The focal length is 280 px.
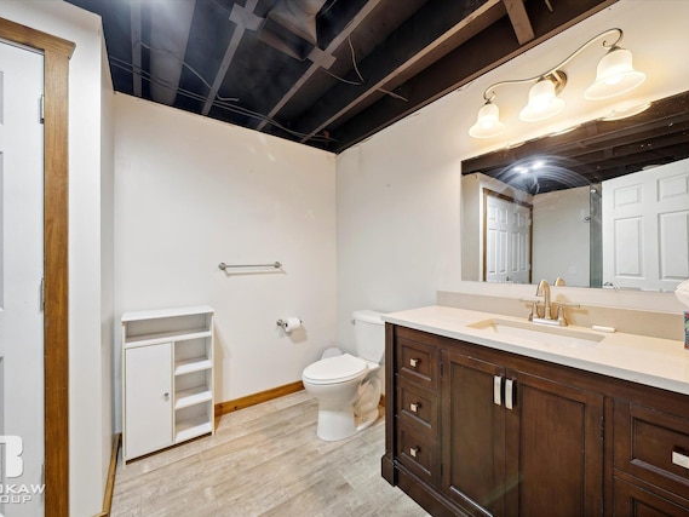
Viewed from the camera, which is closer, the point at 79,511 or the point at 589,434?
the point at 589,434

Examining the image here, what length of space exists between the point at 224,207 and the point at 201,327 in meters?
0.94

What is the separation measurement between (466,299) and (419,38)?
152cm

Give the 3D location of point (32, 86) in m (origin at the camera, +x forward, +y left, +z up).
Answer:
(1.17, 1.29, 0.71)

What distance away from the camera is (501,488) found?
3.69 feet

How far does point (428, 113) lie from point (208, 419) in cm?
270

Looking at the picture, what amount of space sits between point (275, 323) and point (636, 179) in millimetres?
2466

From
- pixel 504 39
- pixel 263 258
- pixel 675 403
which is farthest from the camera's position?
pixel 263 258

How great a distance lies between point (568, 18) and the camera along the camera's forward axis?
131cm

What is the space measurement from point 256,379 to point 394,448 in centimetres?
134

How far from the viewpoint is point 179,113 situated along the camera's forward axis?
2093mm

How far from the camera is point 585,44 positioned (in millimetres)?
1297

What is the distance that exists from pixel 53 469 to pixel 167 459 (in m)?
0.68

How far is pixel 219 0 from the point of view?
4.88ft

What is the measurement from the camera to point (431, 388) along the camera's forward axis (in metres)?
1.37

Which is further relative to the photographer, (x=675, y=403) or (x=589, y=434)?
(x=589, y=434)

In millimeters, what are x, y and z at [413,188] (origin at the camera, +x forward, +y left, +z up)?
(2139, -517, 526)

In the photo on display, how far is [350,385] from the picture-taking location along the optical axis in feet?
6.10

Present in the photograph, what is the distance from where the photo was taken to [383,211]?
2.38m

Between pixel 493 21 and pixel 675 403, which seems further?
pixel 493 21

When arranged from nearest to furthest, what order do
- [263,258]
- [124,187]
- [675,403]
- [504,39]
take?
1. [675,403]
2. [504,39]
3. [124,187]
4. [263,258]

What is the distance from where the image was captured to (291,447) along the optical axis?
73.2 inches

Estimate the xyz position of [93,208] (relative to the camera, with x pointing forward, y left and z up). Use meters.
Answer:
(1.29, 1.14, 0.22)
